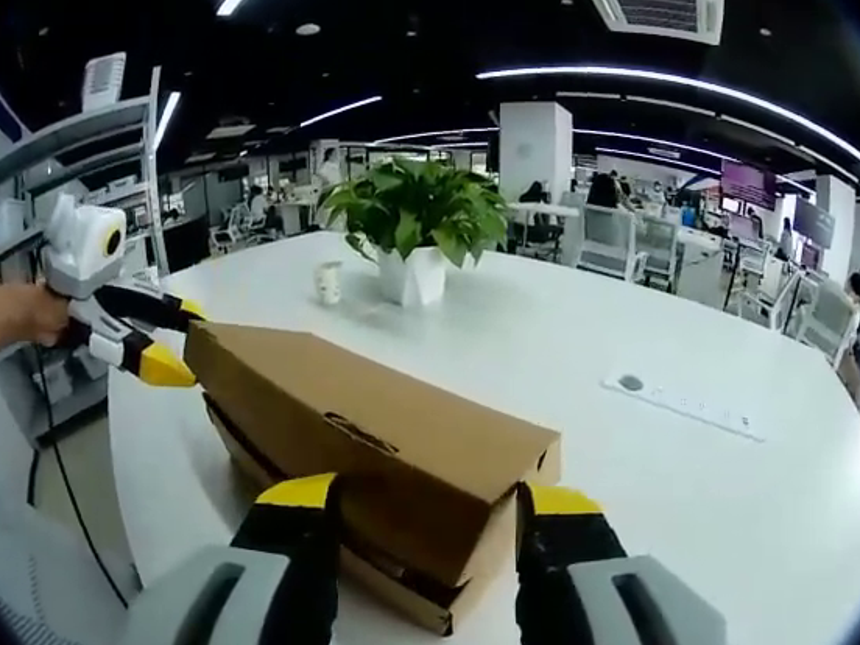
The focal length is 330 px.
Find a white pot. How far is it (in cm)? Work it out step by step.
Pixel: (415, 279)
Endpoints: (380, 278), (444, 276)
Size in the image = sqrt((444 - 380)^2 + (278 - 276)^2) = 64 px
True size ≈ 13.5 cm
Distance from the camera = focal length * true size / size in the image = 330 * 13.5 / 64 = 69.6 cm
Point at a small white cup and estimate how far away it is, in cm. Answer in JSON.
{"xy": [327, 271], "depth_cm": 68.2}
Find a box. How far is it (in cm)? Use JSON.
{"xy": [432, 461], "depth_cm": 10.8}
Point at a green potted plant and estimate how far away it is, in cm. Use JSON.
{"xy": [424, 214], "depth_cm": 58.3}
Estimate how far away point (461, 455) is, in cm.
11.8
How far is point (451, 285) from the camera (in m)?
0.81
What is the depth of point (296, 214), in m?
4.78
